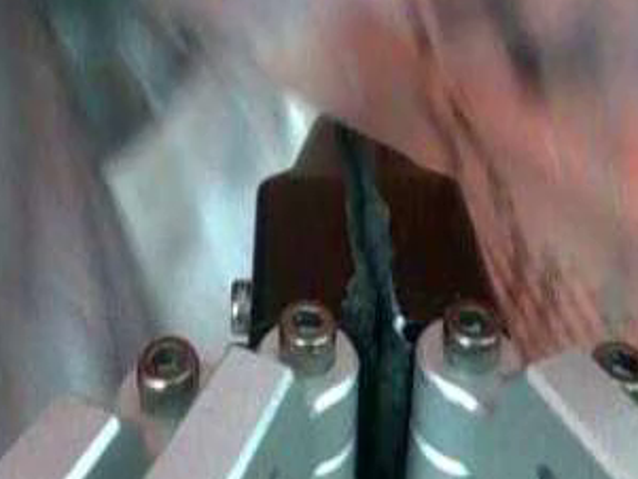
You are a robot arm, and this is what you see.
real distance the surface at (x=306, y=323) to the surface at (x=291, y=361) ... 5 millimetres
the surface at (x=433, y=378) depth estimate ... 91 millimetres
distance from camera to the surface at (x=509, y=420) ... 84 millimetres
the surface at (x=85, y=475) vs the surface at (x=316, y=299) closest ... The surface at (x=85, y=475)
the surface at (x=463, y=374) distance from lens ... 92 millimetres
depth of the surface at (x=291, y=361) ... 92 millimetres
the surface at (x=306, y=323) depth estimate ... 95 millimetres
